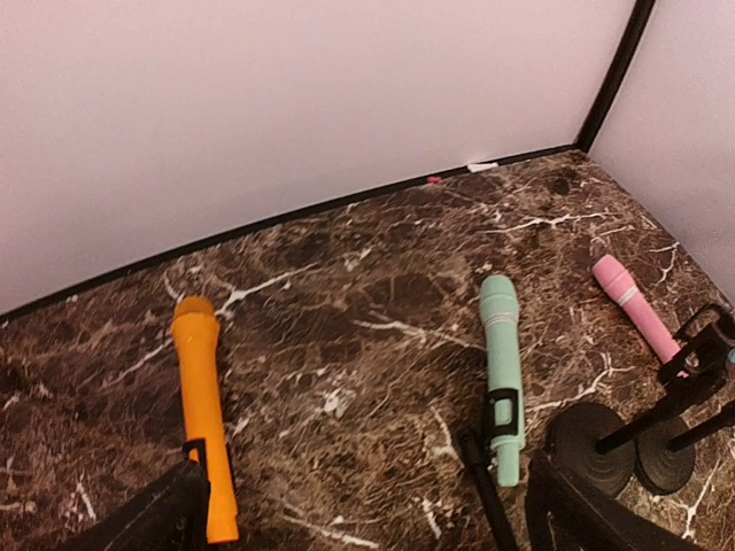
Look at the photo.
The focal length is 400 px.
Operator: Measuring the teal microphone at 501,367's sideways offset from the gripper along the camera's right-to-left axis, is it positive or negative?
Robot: Negative
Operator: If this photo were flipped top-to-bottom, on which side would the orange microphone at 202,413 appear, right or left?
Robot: Left
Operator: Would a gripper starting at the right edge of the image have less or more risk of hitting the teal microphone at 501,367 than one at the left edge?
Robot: More
